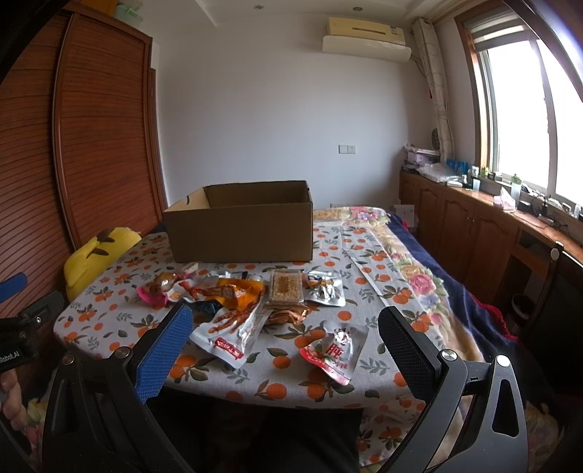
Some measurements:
(1) how about the surface at (178, 261), is it farther than 20 centimeters from the camera
(Y/N)
Solution: Y.
(2) What is the direct line distance between the surface at (178, 261) and the surface at (391, 159)? Answer in a sentence.
Solution: Measured point to point, the surface at (178, 261) and the surface at (391, 159) are 223.0 centimeters apart.
(3) Can you see whether the surface at (114, 345) or the surface at (391, 159) is farther from the camera? Answer in a sentence.
Solution: In this photo, of the surface at (114, 345) and the surface at (391, 159), the more distant one is the surface at (391, 159).
(4) From where this photo was taken, how far away is the surface at (194, 377)? Answer in a sentence.
Solution: From the viewpoint of this photo, the surface at (194, 377) is 20.9 centimeters away.
(5) Determine whether the surface at (269, 110) is positioned at a distance of less than 80 centimeters from the camera. (Y/N)
Solution: N.
(6) depth of the surface at (129, 396)
Answer in a sentence.
Solution: The depth at the surface at (129, 396) is 4.2 centimeters.
(7) For this image, determine the depth of the surface at (175, 245). Answer in a sentence.
Solution: The surface at (175, 245) is at a depth of 44.1 centimeters.
